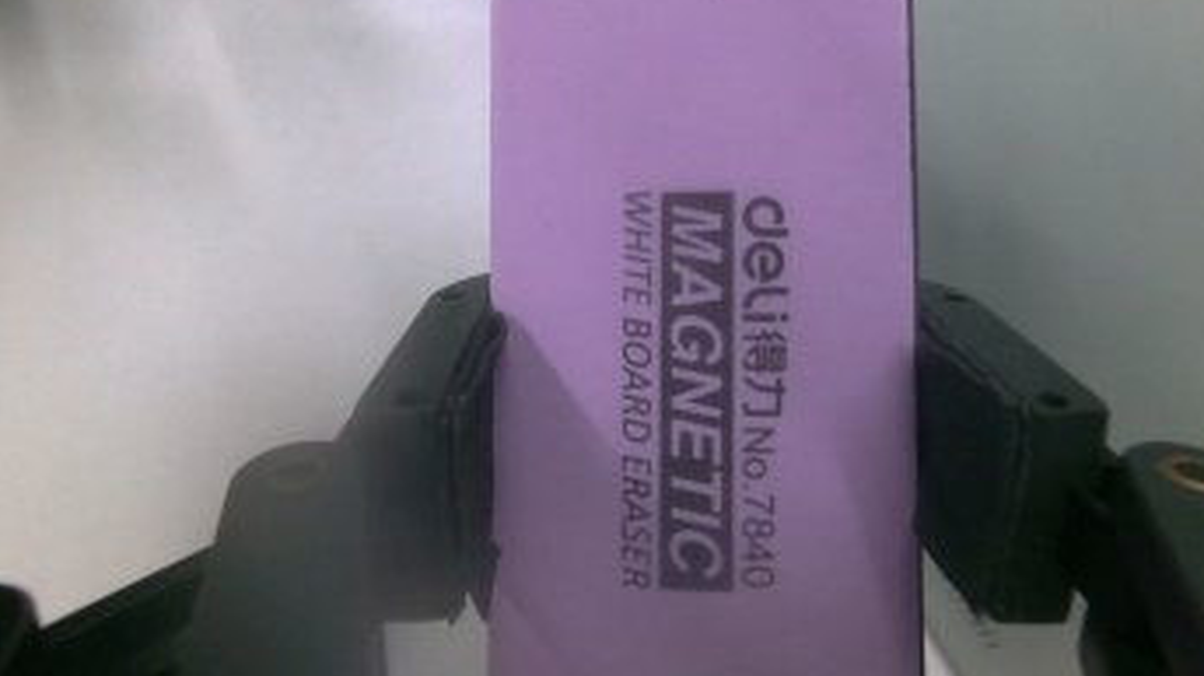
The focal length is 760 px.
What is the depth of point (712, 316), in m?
0.079
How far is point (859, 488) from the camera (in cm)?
7.6
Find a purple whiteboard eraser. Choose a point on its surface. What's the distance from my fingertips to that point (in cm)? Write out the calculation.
Where the fingertips would meet: pixel (684, 341), depth ≈ 11.2 cm
Purple whiteboard eraser: pixel (705, 218), depth ≈ 8.0 cm
Forward = object depth - fingertip depth = 8.0 - 11.2 = -3.2 cm
Right of the fingertips ≈ 0.0 cm
Down from the fingertips ≈ -1.5 cm
Total distance = √(forward² + right² + down²) = √((-3.2)² + 0.0² + (-1.5)²) = 3.5 cm
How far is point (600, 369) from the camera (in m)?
0.080
